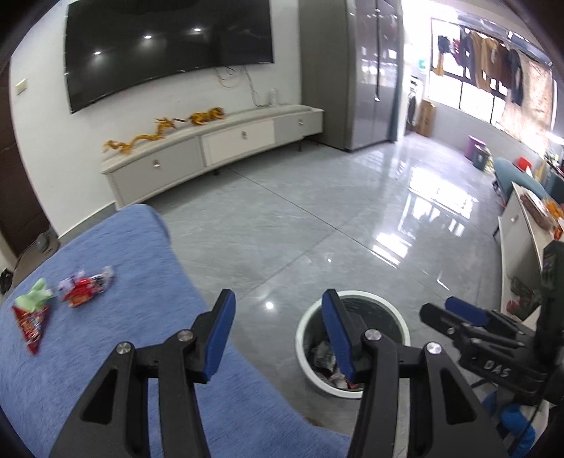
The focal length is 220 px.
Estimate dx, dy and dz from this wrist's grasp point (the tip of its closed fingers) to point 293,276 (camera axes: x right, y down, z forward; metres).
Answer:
(0.058, 0.116, 0.705)

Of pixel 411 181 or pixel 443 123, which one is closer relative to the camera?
pixel 411 181

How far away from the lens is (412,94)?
215.5 centimetres

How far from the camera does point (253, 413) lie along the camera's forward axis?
146mm

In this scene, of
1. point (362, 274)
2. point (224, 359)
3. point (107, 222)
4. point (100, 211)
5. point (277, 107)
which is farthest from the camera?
point (277, 107)

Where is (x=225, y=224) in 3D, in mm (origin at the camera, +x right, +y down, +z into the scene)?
(-275, -67, 1090)

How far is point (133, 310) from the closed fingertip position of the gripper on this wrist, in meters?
0.22

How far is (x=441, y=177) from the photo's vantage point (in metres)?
1.56

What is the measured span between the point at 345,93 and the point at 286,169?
34.24 inches

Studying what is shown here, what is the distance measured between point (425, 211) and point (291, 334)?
1.13 metres

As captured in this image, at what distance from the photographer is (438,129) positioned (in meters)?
2.52

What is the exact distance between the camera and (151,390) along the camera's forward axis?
0.15 m

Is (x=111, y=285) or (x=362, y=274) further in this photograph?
(x=362, y=274)

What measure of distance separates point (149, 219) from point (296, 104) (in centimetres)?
193.6

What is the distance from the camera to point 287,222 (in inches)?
42.81

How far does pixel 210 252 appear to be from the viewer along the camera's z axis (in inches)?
37.16

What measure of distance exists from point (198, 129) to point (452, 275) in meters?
1.62

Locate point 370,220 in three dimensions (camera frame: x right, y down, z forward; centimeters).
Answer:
(48.9, -8.9, 108.4)

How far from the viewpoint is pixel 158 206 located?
125.6 centimetres

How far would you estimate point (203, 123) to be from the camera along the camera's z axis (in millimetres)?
1246

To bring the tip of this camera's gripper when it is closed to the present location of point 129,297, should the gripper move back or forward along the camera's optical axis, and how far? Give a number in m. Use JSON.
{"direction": "forward", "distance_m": 0.106}

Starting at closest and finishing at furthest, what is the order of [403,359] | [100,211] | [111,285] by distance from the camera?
[403,359] < [111,285] < [100,211]

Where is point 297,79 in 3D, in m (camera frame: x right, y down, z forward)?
(0.177, -1.523, 1.680)

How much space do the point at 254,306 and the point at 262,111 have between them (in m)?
1.46

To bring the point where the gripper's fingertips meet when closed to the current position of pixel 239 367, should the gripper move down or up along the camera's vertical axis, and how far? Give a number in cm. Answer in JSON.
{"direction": "down", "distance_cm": 9.3}

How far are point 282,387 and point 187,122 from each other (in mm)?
1563
